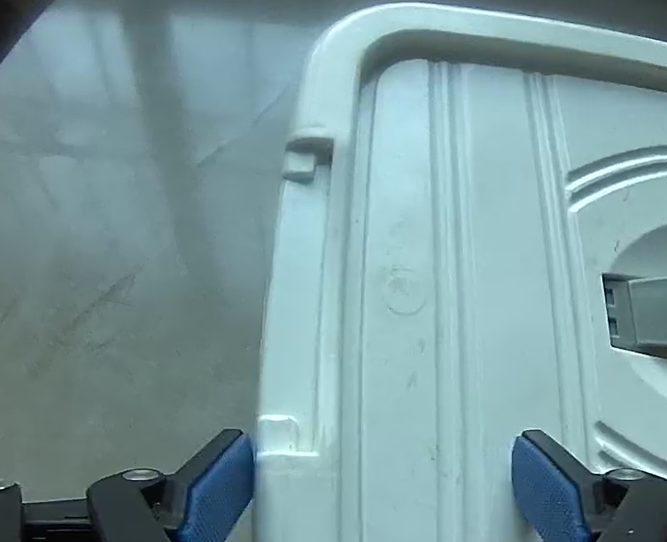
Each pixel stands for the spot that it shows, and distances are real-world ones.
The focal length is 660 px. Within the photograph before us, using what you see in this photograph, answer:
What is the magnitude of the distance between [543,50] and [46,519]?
0.203 m

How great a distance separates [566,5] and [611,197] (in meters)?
0.272

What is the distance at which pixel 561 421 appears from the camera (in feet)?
0.529

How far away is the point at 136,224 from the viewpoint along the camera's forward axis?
0.296m

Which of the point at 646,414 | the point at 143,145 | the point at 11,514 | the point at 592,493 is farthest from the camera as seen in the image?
the point at 143,145

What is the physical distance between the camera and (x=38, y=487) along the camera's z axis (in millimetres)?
236

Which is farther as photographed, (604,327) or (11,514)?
(604,327)

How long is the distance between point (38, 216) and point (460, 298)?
8.43 inches

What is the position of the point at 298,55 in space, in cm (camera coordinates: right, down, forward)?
(-2.0, -11.9, 35.5)

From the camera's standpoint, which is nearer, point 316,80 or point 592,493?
point 592,493

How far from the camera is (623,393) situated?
0.165 meters

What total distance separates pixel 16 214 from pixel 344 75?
0.187 metres

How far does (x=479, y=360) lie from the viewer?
16.8cm

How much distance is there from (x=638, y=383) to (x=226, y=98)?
250 mm

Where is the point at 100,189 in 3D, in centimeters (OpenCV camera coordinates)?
(-11.2, -3.9, 30.4)

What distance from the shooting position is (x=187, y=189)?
1.007 ft

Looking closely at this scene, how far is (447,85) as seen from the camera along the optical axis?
0.210 m

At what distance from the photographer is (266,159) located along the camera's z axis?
0.318m

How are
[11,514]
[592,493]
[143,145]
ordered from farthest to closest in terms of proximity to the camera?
1. [143,145]
2. [592,493]
3. [11,514]

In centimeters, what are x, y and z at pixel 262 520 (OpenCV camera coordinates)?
(-1.5, 5.1, 13.0)

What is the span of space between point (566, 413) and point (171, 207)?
0.204m

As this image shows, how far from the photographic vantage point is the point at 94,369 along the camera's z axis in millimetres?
263

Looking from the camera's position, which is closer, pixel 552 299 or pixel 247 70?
pixel 552 299
